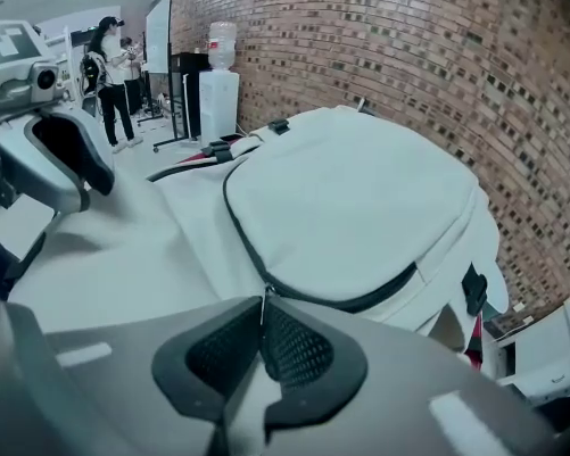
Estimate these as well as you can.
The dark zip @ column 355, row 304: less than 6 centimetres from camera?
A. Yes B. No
B
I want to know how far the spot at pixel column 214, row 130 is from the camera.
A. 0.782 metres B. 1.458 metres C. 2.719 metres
B
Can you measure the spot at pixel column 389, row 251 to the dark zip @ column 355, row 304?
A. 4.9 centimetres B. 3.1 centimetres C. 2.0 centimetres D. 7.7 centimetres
A
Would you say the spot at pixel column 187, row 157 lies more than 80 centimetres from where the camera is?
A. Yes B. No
A
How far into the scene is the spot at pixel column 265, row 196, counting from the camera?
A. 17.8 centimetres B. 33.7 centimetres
A
